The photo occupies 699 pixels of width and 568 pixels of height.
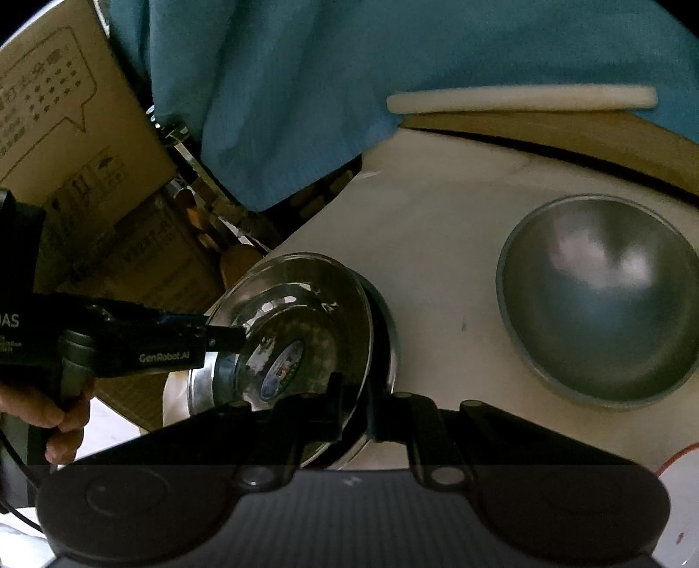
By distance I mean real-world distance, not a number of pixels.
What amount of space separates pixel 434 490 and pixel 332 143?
290 mm

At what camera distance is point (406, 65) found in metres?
0.220

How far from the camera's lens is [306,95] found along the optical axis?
0.226m

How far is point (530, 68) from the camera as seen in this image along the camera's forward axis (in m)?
0.173

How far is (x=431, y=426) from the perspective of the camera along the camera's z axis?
0.258 ft

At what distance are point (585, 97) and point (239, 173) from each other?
28.3 centimetres

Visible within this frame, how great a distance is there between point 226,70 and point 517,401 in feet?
0.891

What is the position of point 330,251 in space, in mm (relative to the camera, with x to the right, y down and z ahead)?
(-22, -48, 274)

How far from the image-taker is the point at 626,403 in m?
0.096

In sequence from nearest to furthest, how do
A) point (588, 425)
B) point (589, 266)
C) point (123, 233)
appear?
point (588, 425)
point (589, 266)
point (123, 233)

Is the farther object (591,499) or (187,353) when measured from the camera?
(187,353)

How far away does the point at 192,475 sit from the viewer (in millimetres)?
50

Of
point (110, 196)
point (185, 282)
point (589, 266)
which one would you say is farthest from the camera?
point (185, 282)

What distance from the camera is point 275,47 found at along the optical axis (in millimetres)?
162

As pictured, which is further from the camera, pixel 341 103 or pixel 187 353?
pixel 341 103

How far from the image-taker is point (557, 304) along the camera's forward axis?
0.153m

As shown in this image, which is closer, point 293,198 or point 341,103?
point 341,103

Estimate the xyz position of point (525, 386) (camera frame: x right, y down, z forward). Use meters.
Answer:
(0.091, 0.043, 0.154)

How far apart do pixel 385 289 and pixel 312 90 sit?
0.177 m

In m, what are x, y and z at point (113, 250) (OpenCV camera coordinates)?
(-0.218, -0.050, 0.227)

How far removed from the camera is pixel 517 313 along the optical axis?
0.499ft

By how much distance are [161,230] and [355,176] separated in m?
0.203

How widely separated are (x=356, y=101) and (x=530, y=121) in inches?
5.98
